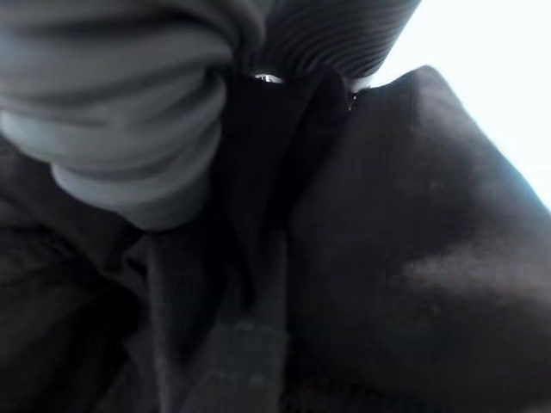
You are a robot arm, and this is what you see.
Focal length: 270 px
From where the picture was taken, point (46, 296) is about 9.5 cm away.
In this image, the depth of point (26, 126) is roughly 5.2 cm.
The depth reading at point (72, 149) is 5.4 cm.
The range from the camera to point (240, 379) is 6.1 cm.
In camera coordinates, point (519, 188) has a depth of 6.6 cm.
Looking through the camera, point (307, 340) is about 6.5 cm away.
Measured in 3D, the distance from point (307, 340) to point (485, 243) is 4.7 cm.
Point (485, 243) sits 6.2 cm from the camera.
